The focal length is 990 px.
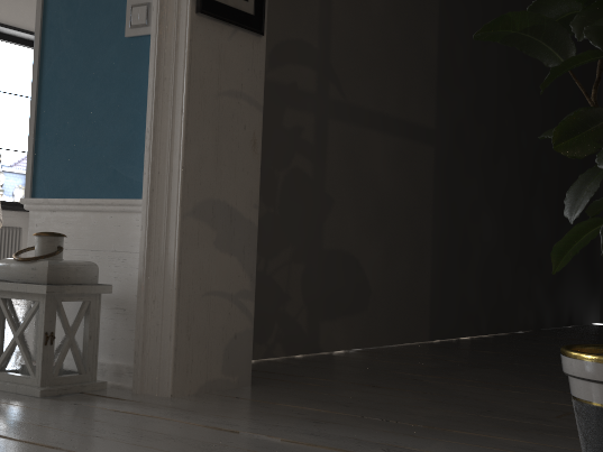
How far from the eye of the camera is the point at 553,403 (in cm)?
336

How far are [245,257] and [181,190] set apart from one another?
0.41 m

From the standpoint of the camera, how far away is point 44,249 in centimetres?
299

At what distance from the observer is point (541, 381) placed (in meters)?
3.95

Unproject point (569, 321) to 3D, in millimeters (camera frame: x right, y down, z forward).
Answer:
(2000, 708, 7673)

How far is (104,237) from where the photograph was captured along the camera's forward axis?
10.5 ft

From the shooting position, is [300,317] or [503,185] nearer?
[300,317]

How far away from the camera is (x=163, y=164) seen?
303cm

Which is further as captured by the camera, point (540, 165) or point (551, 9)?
point (540, 165)

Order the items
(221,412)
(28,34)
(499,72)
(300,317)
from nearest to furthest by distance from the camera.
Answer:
1. (221,412)
2. (300,317)
3. (499,72)
4. (28,34)

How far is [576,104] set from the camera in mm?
7775

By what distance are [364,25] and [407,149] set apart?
0.76 meters

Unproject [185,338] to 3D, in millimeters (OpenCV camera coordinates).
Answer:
(-354, 342, 3034)

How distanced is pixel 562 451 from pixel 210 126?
4.59ft

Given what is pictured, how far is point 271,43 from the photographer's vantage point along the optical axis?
4.19m

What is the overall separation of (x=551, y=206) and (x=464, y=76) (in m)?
1.76

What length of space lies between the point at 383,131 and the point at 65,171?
2162mm

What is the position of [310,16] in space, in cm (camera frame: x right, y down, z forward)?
(4, -95, 445)

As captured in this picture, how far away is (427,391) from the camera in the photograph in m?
3.45

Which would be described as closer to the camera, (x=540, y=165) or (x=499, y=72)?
(x=499, y=72)

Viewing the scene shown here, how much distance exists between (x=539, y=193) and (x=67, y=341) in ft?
15.7

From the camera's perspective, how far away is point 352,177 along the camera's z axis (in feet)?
15.7

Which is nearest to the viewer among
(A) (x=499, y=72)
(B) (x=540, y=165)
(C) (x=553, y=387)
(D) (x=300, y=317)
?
(C) (x=553, y=387)
